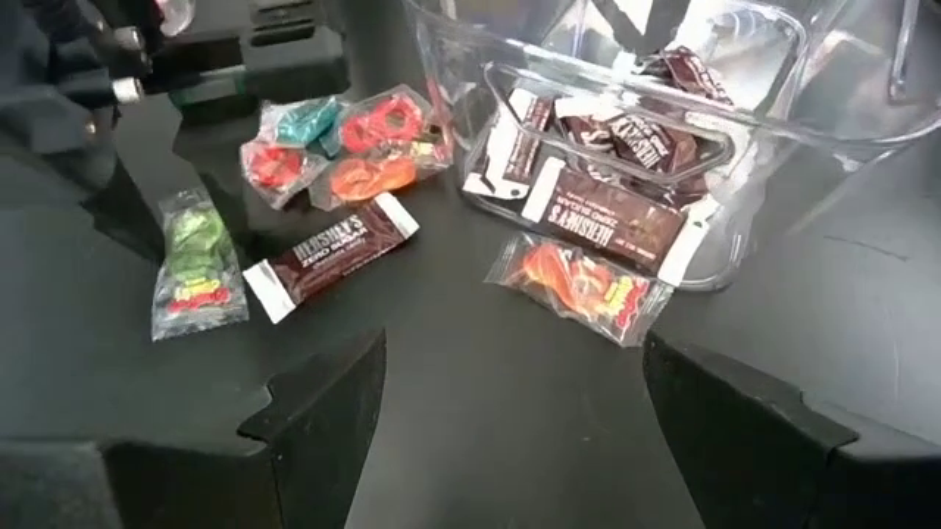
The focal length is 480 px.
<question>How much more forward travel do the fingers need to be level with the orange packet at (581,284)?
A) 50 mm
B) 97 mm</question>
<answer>B) 97 mm</answer>
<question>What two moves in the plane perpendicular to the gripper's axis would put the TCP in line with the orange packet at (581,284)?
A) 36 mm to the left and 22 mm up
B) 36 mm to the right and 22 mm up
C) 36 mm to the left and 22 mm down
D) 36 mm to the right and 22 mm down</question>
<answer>D) 36 mm to the right and 22 mm down</answer>
